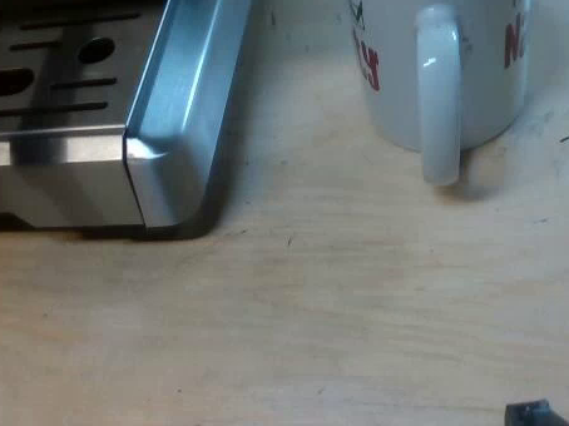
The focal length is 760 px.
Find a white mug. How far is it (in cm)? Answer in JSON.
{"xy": [443, 67], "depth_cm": 29.1}
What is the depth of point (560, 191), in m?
0.343
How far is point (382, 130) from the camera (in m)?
0.373
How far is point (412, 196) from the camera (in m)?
0.357
